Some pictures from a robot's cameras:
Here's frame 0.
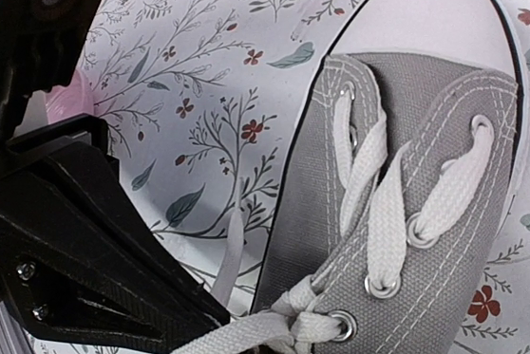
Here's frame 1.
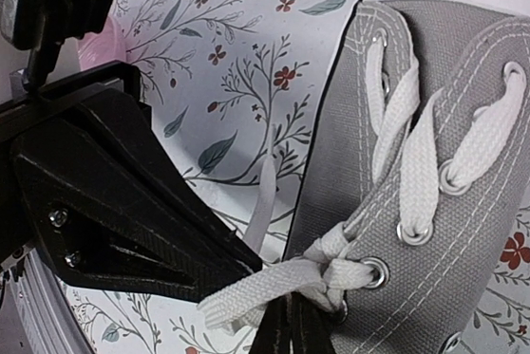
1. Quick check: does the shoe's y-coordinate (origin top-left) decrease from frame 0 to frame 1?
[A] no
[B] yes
B
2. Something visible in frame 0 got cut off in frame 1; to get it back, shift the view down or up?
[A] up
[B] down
A
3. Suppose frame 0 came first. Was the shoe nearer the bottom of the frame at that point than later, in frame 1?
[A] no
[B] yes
B
